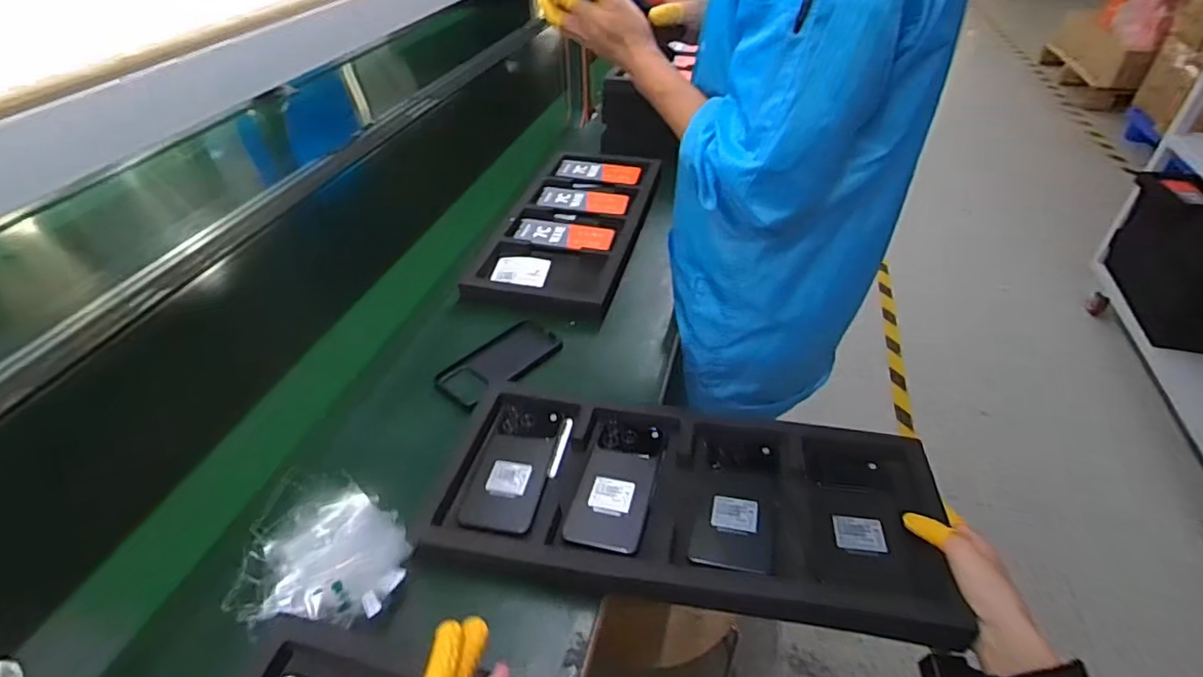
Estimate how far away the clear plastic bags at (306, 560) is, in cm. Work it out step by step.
Edge pixels: (244, 551), (412, 551)
Actual size parallel to the image plane ≈ 15.8 cm
Size in the image = 412 − 244 = 168 px
Focal length ≈ 580 px
Distance from the camera = focal length × actual size / size in the image = 580 × 15.8 / 168 = 54.5 cm
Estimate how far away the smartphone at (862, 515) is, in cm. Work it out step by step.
Edge pixels: (848, 444), (861, 587)
Actual size parallel to the image plane ≈ 13.4 cm
Size in the image = √((861 − 848)² + (587 − 444)²) = 144 px
Distance from the camera = focal length × actual size / size in the image = 580 × 13.4 / 144 = 54.0 cm
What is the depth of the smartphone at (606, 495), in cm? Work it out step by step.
Edge pixels: (629, 421), (597, 549)
Actual size parallel to the image plane ≈ 13.6 cm
Size in the image = √((629 − 597)² + (549 − 421)²) = 132 px
Distance from the camera = focal length × actual size / size in the image = 580 × 13.6 / 132 = 59.8 cm
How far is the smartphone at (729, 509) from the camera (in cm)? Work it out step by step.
Edge pixels: (736, 431), (724, 570)
Actual size parallel to the image plane ≈ 13.7 cm
Size in the image = √((736 − 724)² + (570 − 431)²) = 140 px
Distance from the camera = focal length × actual size / size in the image = 580 × 13.7 / 140 = 56.8 cm
